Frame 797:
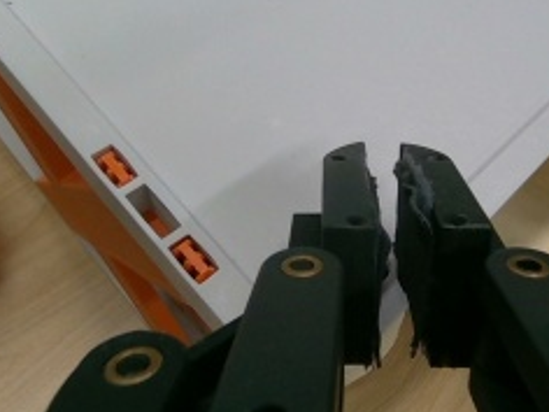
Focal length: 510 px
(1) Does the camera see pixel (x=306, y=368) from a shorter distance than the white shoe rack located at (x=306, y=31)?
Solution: Yep
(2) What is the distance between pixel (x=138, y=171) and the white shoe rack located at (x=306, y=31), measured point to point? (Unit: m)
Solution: 0.053
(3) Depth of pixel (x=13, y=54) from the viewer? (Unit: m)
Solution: 0.119
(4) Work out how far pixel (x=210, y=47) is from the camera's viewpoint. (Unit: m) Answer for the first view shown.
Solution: 0.116
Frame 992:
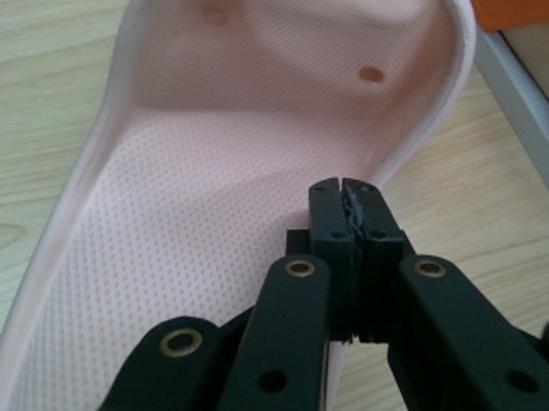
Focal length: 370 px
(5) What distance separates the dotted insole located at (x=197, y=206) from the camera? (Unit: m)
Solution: 0.125
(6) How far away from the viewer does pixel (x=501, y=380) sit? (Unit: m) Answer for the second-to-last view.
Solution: 0.070
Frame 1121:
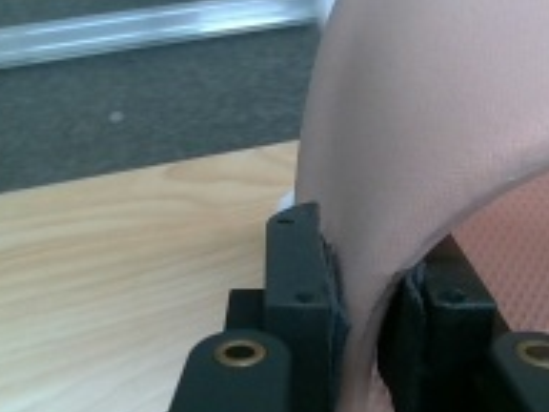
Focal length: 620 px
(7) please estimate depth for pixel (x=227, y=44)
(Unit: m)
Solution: 1.238
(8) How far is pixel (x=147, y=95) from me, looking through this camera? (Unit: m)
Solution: 1.165
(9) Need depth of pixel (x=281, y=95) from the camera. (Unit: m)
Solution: 1.197
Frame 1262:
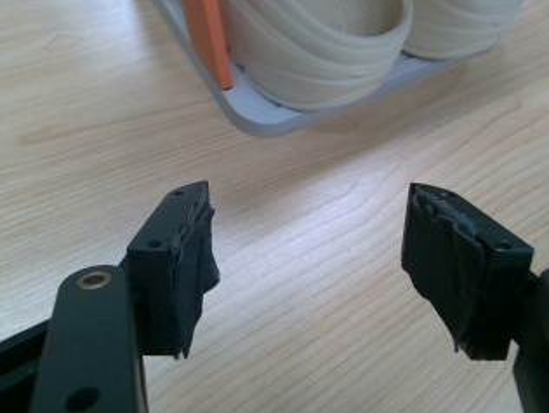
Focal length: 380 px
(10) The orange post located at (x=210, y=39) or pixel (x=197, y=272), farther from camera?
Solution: orange post located at (x=210, y=39)
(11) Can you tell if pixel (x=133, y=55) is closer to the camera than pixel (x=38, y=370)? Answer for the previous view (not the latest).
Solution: Nope
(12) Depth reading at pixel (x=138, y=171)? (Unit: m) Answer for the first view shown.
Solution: 0.110
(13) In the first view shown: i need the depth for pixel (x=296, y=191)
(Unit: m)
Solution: 0.099
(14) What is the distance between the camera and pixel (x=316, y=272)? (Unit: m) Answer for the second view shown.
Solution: 0.073
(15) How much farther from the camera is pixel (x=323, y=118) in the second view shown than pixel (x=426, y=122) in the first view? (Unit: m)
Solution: 0.043
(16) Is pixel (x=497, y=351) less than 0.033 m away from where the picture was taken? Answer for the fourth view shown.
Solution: Nope
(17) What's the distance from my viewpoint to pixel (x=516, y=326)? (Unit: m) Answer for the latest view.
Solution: 0.074
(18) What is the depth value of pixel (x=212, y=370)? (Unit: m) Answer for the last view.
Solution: 0.158
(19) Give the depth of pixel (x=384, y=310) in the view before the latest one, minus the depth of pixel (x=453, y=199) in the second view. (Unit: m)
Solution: -0.064
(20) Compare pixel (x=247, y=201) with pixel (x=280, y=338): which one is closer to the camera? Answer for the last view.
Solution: pixel (x=280, y=338)
